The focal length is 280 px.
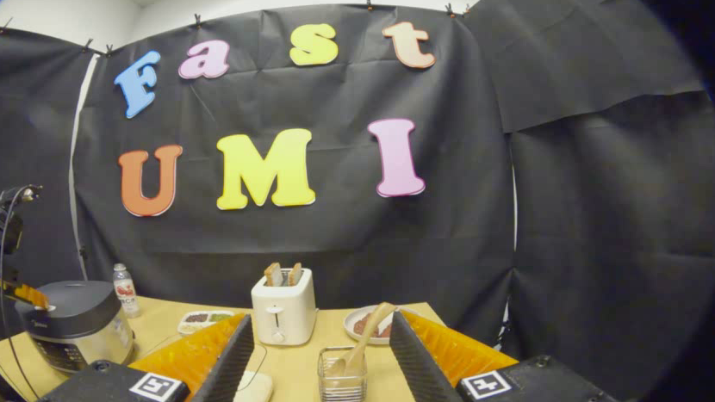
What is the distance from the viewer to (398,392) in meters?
0.373

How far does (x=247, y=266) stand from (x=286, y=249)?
15.8 centimetres

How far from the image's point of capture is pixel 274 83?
0.953 metres

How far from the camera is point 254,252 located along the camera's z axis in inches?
34.95

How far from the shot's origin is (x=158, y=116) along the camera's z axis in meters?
0.864

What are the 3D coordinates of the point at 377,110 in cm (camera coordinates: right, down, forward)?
(8.3, -37.8, 97.5)

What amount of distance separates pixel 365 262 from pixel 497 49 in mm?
1132

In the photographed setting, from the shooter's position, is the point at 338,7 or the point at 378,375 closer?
the point at 378,375

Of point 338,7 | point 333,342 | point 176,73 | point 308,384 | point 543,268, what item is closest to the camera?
point 308,384

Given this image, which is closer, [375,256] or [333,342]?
[333,342]

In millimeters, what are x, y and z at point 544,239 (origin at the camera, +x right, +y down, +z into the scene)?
(660, 141, 792)

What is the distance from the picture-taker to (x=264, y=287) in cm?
57.9

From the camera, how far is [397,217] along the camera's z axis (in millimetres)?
937

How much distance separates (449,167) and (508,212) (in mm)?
309

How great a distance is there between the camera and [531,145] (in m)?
0.840

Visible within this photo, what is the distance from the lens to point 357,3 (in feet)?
3.342

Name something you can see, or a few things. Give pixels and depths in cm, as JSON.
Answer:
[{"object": "chopstick holder", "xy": [341, 387], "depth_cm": 32.6}, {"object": "wooden spoon", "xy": [362, 340], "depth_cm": 39.8}]

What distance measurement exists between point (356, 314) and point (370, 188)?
1.535 feet
